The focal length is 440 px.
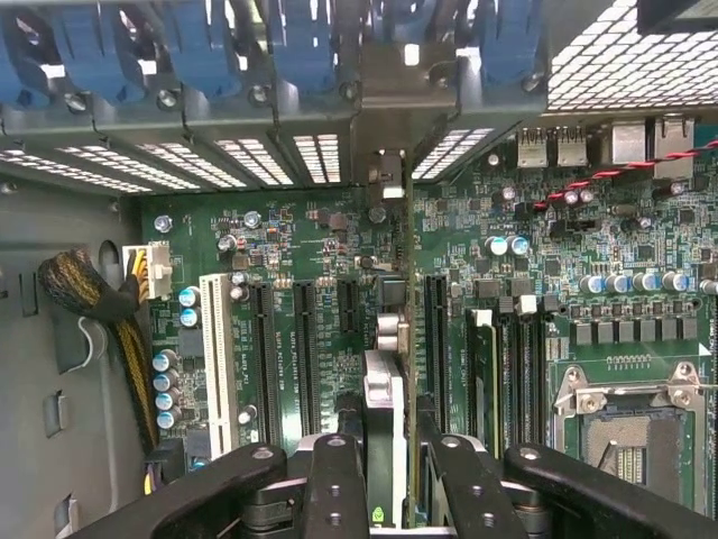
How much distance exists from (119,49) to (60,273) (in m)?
0.085

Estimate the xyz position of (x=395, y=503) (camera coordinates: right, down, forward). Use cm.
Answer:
(1.1, 6.9, 13.2)

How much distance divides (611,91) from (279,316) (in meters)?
0.162

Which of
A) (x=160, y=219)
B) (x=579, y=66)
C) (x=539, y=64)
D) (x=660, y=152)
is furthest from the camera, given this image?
(x=160, y=219)

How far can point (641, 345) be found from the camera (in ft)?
0.705

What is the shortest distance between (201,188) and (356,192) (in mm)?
69

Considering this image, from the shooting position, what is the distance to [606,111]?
6.81 inches

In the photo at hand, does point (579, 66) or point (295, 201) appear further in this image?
point (295, 201)

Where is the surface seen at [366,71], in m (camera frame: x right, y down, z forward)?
(0.002, -0.045, 0.097)

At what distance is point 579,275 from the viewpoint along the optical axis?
0.698ft

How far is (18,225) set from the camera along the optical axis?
13.9cm

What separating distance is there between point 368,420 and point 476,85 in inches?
3.77

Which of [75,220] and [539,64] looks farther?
[75,220]

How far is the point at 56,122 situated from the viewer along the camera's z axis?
0.098 meters

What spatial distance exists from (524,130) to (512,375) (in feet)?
0.372

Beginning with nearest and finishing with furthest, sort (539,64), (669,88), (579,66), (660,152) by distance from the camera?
1. (539,64)
2. (579,66)
3. (669,88)
4. (660,152)

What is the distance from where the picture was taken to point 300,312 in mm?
205

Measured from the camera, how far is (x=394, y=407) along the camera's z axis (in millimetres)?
131

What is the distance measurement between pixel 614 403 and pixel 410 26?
8.03 inches

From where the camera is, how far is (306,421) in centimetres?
21.2

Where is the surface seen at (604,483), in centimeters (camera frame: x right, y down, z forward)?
(5.0, 4.2, 8.9)

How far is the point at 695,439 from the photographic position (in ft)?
0.713

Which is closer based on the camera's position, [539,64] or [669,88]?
[539,64]
